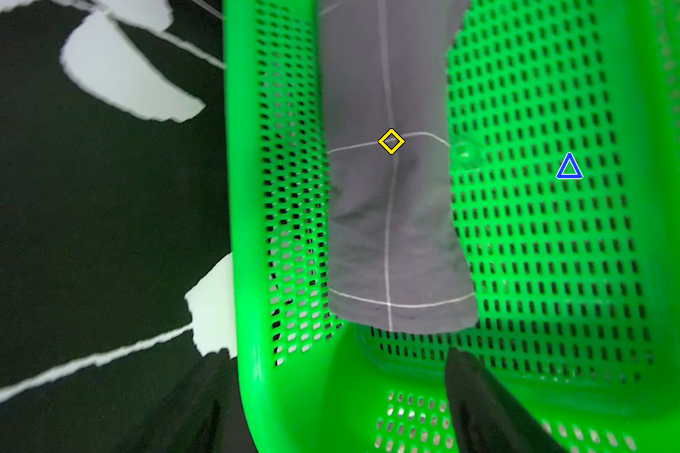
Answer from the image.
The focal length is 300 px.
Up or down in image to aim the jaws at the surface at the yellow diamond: Up
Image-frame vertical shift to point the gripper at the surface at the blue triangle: Up
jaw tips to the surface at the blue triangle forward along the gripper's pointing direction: 11.0 cm
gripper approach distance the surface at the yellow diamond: 12.1 cm
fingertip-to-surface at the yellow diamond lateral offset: Right 3.2 cm
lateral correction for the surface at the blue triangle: Right 13.9 cm
